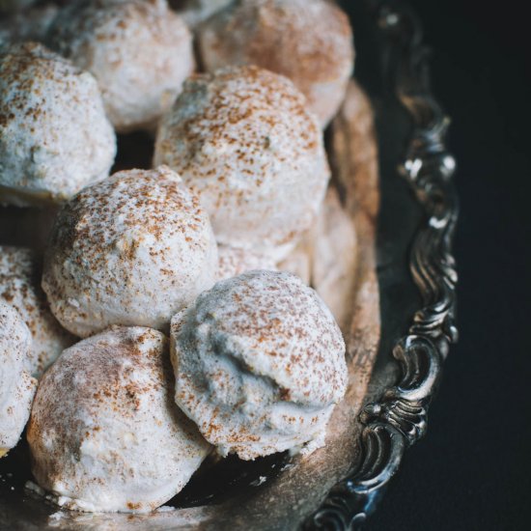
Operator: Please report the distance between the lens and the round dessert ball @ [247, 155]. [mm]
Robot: Approximately 261 mm.
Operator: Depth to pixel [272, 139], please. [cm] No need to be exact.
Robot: Approximately 26 cm.
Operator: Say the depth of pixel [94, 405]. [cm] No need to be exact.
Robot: It's about 23 cm away.
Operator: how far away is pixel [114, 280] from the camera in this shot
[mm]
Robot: Close to 238 mm.
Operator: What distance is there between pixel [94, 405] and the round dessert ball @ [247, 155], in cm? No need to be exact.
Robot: About 7 cm.
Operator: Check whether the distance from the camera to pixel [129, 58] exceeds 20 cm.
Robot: yes
